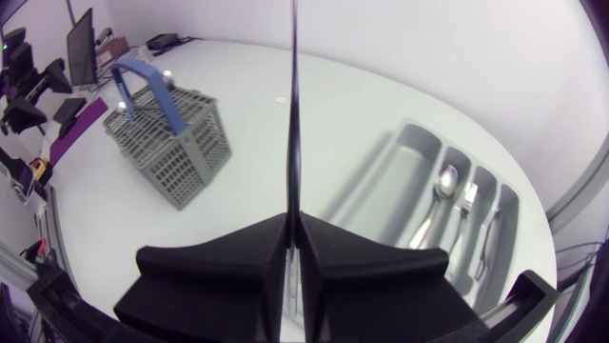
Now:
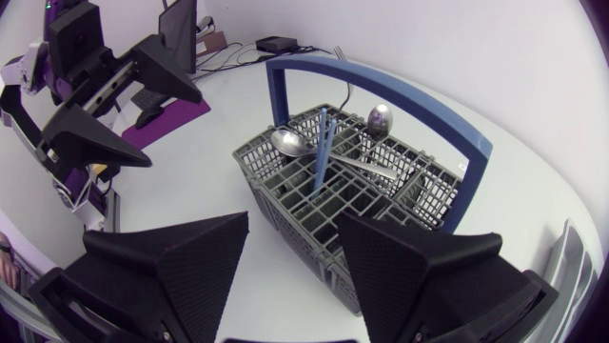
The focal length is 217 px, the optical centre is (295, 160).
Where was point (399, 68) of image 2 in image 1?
[253, 38]
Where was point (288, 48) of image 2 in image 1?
[170, 42]
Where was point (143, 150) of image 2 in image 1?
[65, 153]
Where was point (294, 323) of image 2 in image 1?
[145, 225]
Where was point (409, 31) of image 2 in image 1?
[256, 6]
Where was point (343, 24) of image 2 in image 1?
[209, 12]
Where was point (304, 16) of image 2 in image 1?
[181, 12]
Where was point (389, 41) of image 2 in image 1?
[243, 18]
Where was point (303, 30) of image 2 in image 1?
[182, 24]
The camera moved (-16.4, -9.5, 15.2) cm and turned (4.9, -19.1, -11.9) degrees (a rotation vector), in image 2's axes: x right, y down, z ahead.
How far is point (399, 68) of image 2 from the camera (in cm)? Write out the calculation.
In image 1: (253, 38)
Lens distortion: too large to triangulate
Estimated depth ≈ 62.2 cm
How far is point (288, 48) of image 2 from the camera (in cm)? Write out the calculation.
In image 1: (170, 42)
Lens distortion: too large to triangulate
Estimated depth ≈ 93.2 cm
